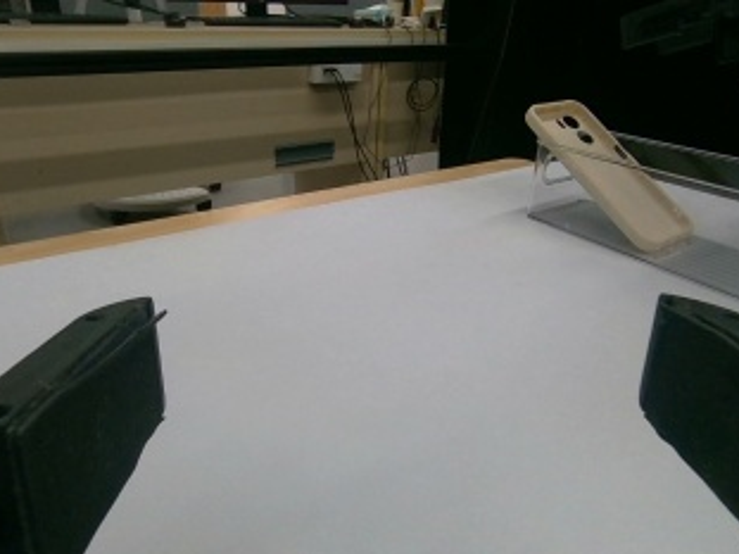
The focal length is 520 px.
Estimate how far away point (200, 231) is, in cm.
44.9
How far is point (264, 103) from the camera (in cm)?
150.6
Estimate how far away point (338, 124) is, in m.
1.665
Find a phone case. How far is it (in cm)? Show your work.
Position in the image: (642, 210)
Edges: (544, 102), (671, 243)
Apparent size = sqrt((671 - 544)^2 + (243 - 102)^2) = 190 px
Actual size: about 17.0 cm
Distance = focal length * actual size / apparent size = 520 * 17.0 / 190 = 46.5 cm
